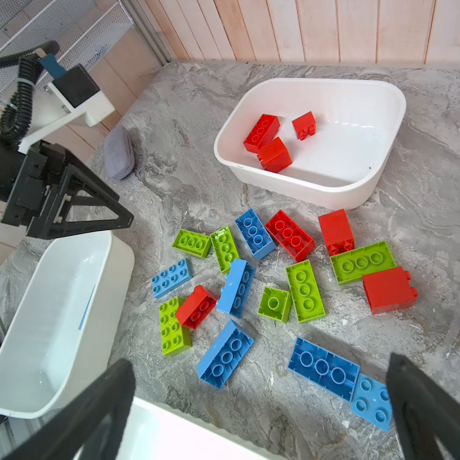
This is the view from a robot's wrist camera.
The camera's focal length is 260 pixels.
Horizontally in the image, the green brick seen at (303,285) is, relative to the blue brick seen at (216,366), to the right.
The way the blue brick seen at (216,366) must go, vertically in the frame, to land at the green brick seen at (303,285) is up.
